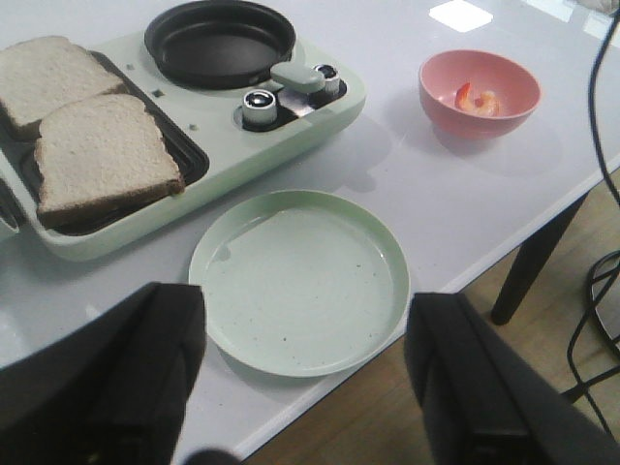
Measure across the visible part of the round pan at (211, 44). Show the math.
Real span ≈ 16.0 cm
Edges: (145, 44), (294, 44)
Apparent span = 294 − 145 = 149 px
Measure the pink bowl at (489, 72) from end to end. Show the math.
Real span ≈ 13.4 cm
Edges: (419, 94), (541, 94)
Apparent span = 541 − 419 = 122 px
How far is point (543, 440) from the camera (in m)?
0.067
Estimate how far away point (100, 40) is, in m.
0.650
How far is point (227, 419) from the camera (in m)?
0.340
